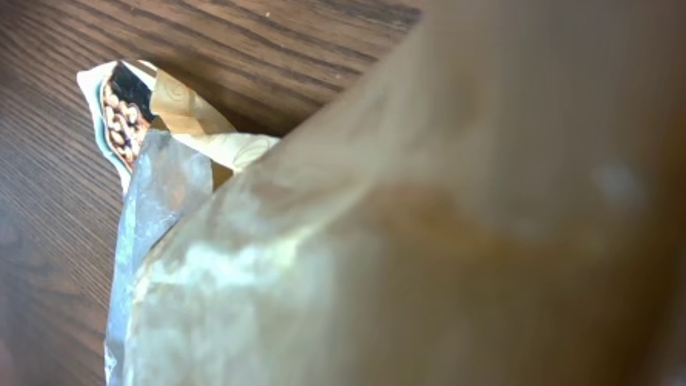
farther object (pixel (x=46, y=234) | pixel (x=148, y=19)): pixel (x=46, y=234)
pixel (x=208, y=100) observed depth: 13.6 cm
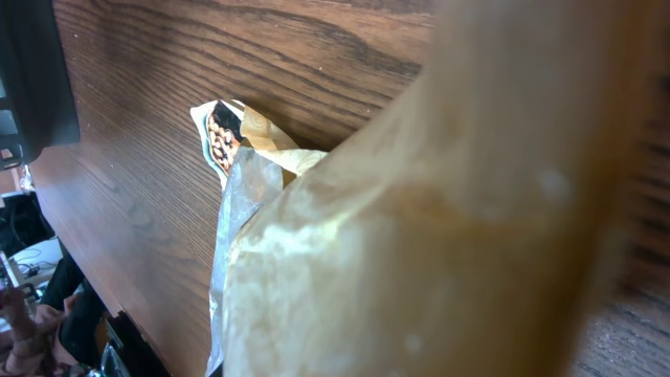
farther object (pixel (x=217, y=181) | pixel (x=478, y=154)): pixel (x=217, y=181)
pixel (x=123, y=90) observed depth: 23.6 cm
